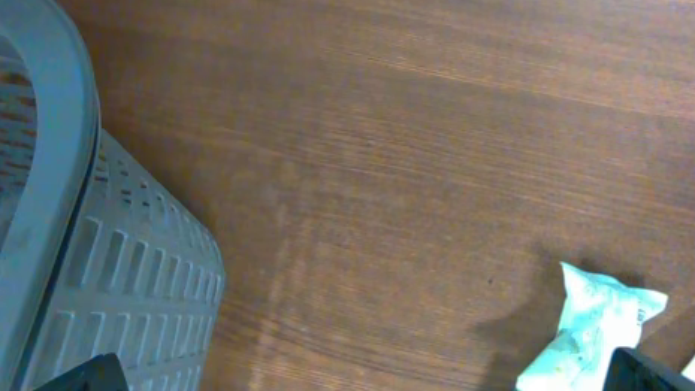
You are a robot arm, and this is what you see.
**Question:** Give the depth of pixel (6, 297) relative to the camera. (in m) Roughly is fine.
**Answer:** 0.15 metres

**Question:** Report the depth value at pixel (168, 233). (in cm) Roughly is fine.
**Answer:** 28 centimetres

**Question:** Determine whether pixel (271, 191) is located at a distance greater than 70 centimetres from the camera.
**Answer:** no

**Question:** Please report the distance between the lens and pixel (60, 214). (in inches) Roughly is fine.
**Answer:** 6 inches

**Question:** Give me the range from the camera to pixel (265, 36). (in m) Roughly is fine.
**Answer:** 0.50 metres

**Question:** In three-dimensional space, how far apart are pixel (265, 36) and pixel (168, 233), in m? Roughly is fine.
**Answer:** 0.28 metres

